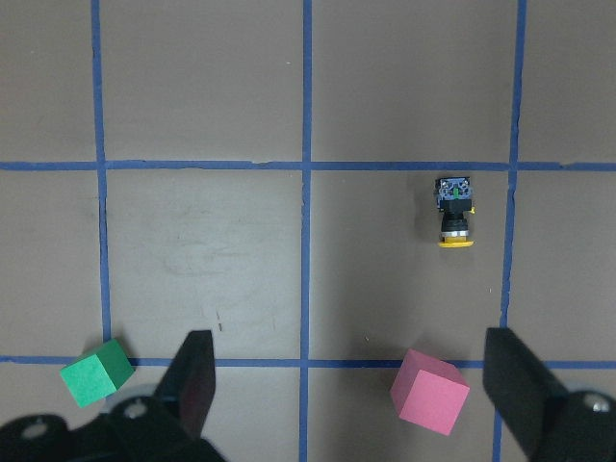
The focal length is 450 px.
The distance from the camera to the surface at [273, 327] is 53.7 cm.
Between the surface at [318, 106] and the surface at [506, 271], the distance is 29.3 cm.
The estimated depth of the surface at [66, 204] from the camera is 52.2 cm.
